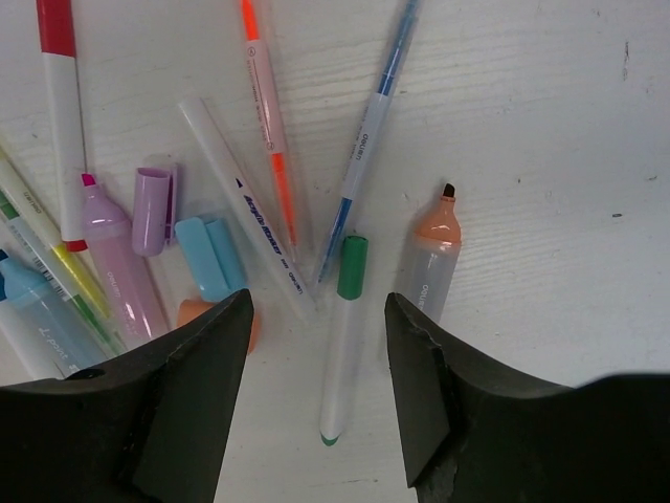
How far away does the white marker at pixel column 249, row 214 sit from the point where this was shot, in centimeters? Estimated at 20 cm.
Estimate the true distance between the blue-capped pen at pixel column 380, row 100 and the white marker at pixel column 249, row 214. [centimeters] Approximately 8 cm.
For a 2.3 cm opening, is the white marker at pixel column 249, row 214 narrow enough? yep
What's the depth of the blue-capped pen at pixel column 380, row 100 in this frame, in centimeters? The depth is 18 cm.
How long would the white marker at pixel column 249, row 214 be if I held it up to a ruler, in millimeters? It's about 120 mm long.
